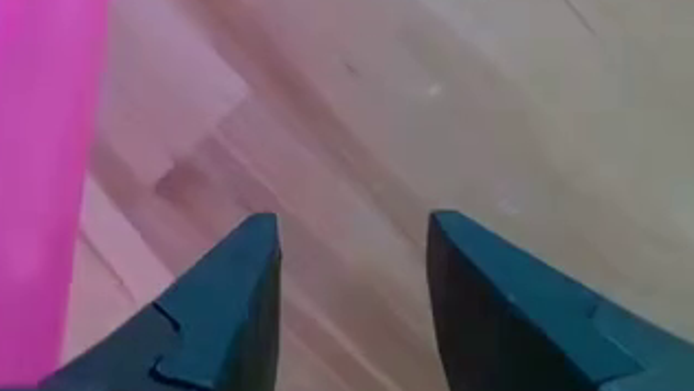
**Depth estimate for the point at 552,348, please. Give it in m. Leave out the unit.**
0.068

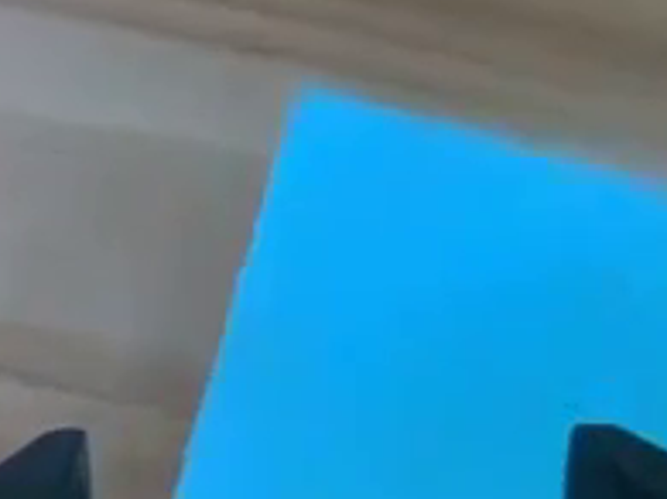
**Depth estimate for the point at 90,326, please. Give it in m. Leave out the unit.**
0.181

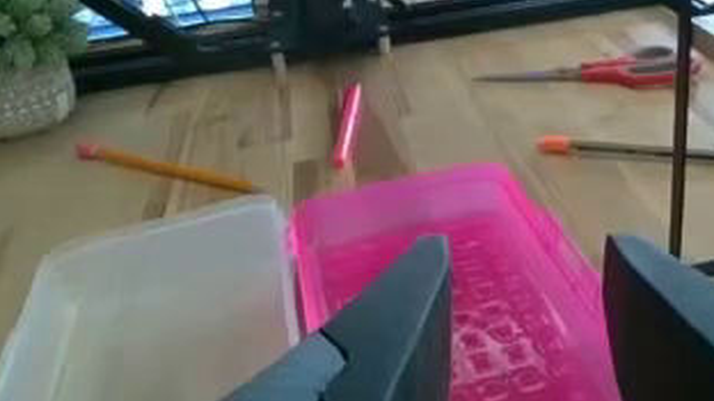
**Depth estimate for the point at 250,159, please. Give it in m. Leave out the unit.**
0.591

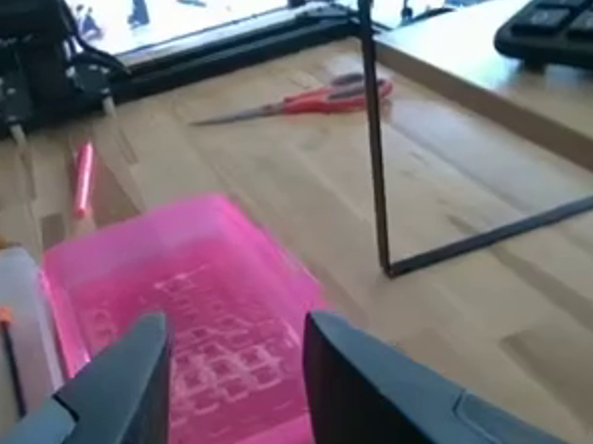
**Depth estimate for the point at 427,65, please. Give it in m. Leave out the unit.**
0.297

